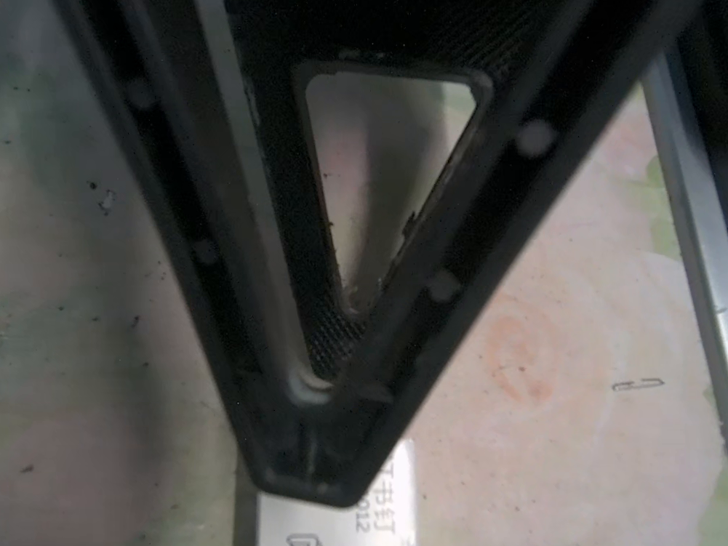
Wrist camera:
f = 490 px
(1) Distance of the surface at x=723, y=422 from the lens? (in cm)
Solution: 12.0 centimetres
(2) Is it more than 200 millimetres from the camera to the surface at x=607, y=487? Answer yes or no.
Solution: no
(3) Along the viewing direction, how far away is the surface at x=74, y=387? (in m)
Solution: 0.106 metres
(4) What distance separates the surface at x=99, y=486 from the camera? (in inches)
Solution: 3.9 inches
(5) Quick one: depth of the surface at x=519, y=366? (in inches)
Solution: 4.7 inches
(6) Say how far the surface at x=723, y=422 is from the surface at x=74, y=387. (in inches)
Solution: 6.1 inches
